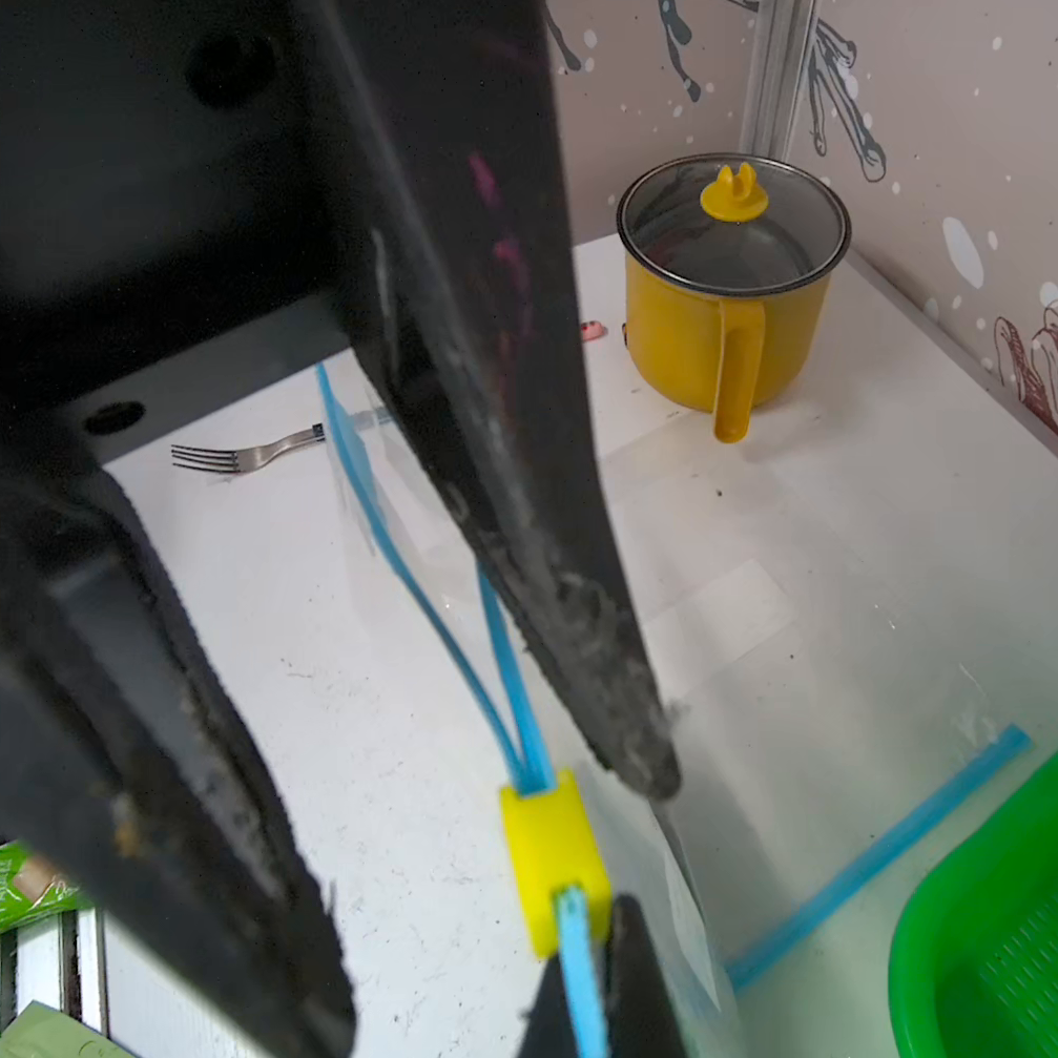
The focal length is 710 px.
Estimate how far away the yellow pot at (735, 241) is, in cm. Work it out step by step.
Physical size ≈ 14.7 cm
Opposite edges: (627, 256), (816, 325)
Size in the image = sqrt((816 - 627)^2 + (325 - 256)^2) = 201 px
Distance = focal length * physical size / size in the image = 710 * 14.7 / 201 = 51.9 cm
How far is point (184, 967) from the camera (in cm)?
6.0
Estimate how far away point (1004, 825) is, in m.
0.32
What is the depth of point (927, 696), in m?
0.45
